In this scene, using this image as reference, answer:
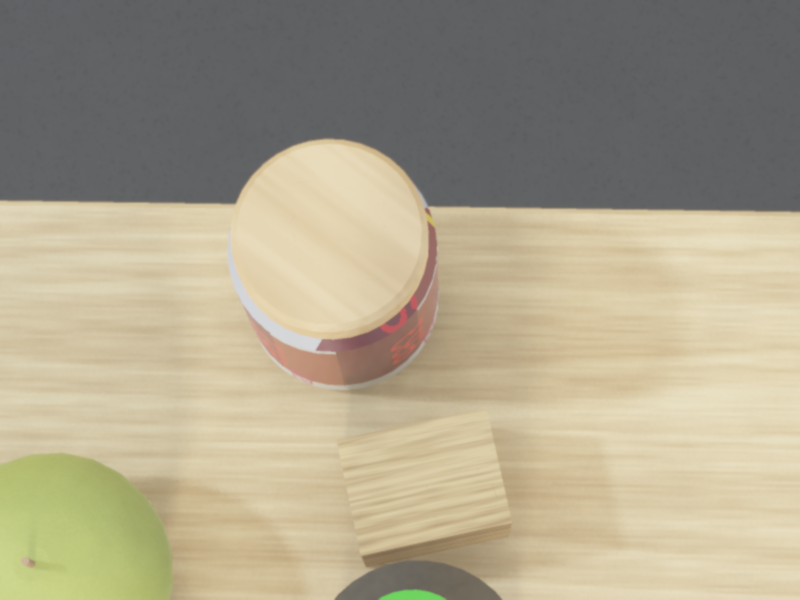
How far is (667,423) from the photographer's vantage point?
2.443ft

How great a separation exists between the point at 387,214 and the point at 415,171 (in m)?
0.732

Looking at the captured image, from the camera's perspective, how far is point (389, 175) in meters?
0.664

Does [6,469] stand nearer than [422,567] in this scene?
No

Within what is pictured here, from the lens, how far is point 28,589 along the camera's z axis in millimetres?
668

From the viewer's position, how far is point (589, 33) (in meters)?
1.407

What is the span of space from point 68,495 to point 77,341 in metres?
0.088

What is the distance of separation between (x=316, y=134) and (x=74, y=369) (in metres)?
0.659

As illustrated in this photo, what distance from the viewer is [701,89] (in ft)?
4.586

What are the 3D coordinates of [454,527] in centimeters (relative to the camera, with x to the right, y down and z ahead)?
(1.7, 7.1, 69.6)

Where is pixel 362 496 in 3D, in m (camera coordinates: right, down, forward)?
(-0.012, 0.062, 0.698)

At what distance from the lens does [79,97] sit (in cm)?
140.6

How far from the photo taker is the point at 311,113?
1.400 m

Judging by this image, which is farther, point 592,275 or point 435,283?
point 592,275

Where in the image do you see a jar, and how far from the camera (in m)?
(335, 263), 0.659 m

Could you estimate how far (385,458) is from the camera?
0.701 m

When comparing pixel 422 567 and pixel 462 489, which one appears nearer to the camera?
pixel 422 567
